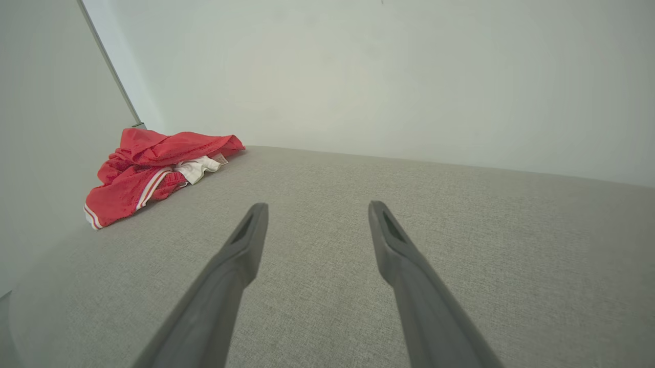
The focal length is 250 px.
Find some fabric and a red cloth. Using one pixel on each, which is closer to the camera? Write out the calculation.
Fabric: pixel (535, 240), depth ≈ 22.6 cm
Red cloth: pixel (139, 179), depth ≈ 40.4 cm
Compare the depths: 22.6 < 40.4
Closer: fabric
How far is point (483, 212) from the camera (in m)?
0.27
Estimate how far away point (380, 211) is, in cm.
10.1
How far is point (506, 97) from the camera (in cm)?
43.7
